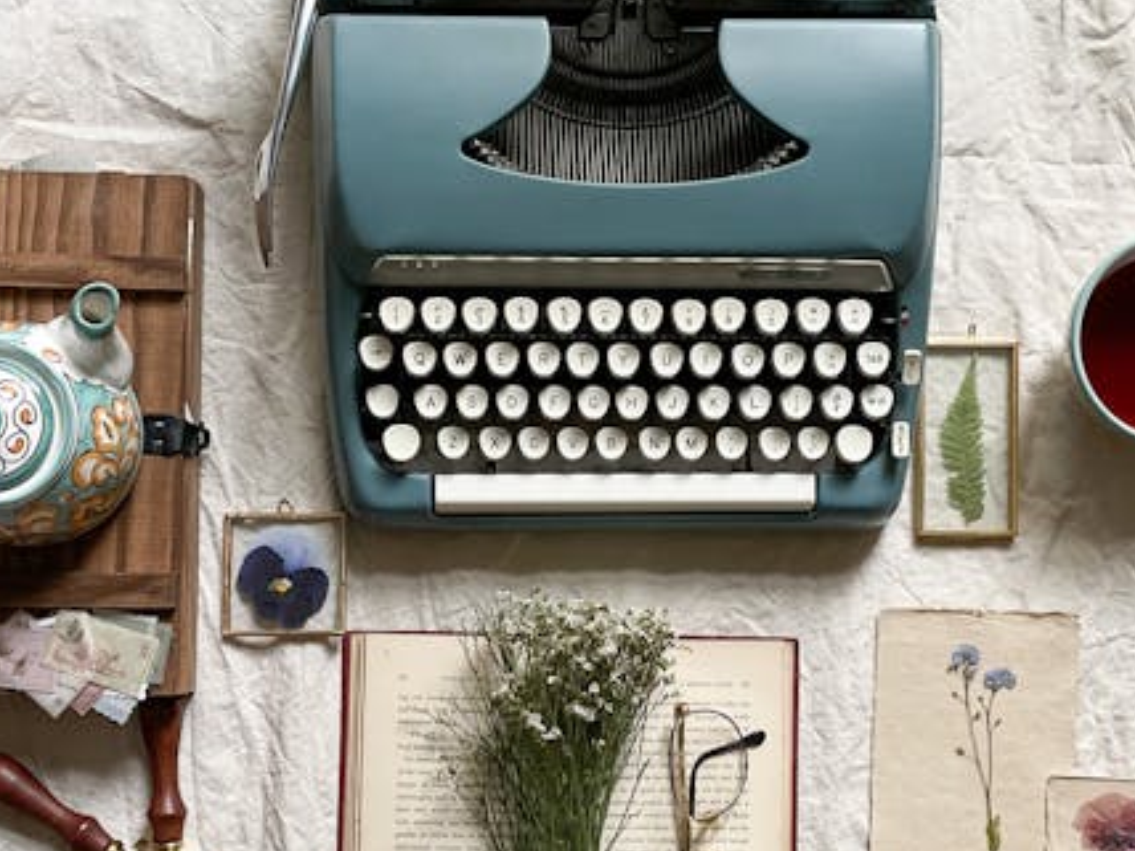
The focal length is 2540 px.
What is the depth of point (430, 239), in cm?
117.6
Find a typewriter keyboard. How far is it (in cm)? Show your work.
Pixel: (627, 383)
Endpoints: (361, 383), (897, 377)
Apparent size = sqrt((897 - 361)^2 + (383 - 377)^2) = 536 px
True size: about 25.2 cm
Depth = focal length * true size / apparent size = 2540 * 25.2 / 536 = 119.4 cm
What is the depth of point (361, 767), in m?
1.230
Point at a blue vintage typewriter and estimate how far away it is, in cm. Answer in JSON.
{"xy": [619, 181], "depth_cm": 119.5}
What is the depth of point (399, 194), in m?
1.169
